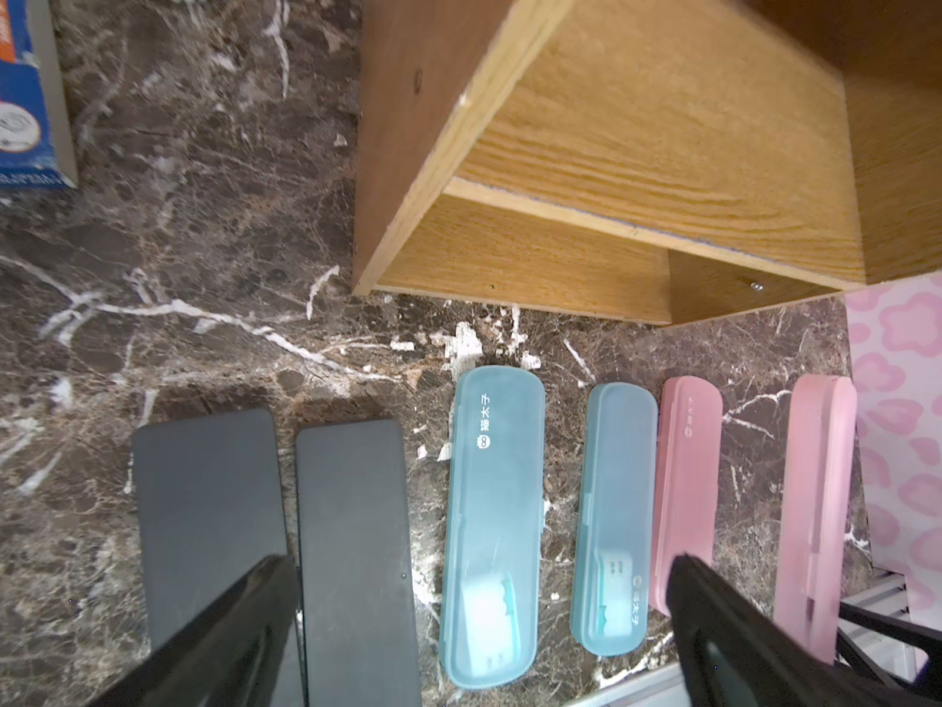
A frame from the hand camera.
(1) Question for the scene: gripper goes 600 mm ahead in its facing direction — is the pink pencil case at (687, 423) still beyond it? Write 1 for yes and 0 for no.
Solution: 0
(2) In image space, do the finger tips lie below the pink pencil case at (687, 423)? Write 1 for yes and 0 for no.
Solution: 1
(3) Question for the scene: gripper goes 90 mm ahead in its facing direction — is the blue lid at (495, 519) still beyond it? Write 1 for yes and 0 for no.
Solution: 1
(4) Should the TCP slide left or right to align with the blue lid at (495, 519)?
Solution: right
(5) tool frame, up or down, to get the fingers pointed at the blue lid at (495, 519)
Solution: down
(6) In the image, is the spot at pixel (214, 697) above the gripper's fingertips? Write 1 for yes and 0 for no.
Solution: 0
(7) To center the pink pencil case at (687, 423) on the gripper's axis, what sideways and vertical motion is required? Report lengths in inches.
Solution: right: 8.3 in and down: 6.1 in
